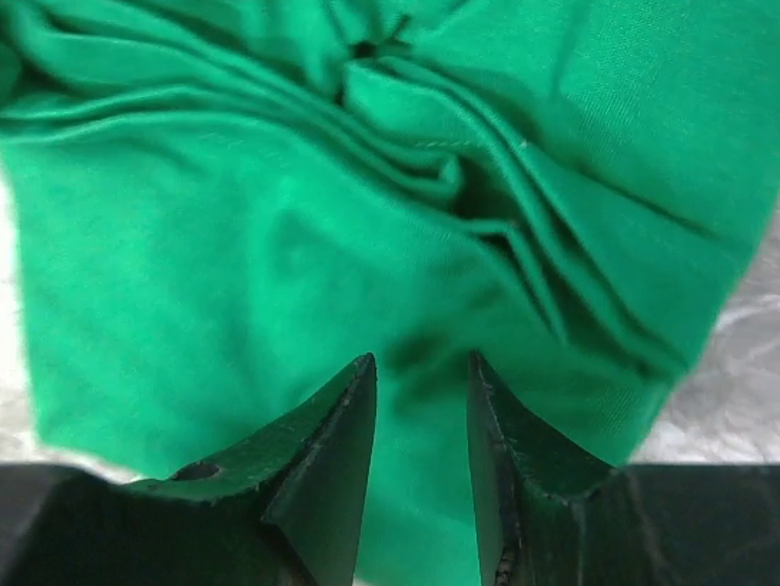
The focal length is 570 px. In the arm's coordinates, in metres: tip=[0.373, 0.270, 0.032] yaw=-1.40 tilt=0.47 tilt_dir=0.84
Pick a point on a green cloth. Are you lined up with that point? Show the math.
Green cloth: pixel (286, 165)
Spot straight below the gripper: (425, 357)
Gap right in the image ≈ -0.037 m
Gap up in the image ≈ 0.049 m
Image right, in the arm's axes = (cos(yaw), sin(yaw)) = (cos(-1.40), sin(-1.40)) = (0.170, -0.985)
Image up, in the arm's axes = (-sin(yaw), cos(yaw)) = (0.985, 0.170)
Move = gap right × image right + gap up × image up = -0.037 × (0.170, -0.985) + 0.049 × (0.985, 0.170) = (0.042, 0.045) m
Goal = tip + move = (0.373, 0.270) + (0.042, 0.045) = (0.415, 0.315) m
Distance to move = √(0.042² + 0.045²) = 0.062 m
Lined up (within 0.02 m)? 0.062 ≥ 0.02, so no
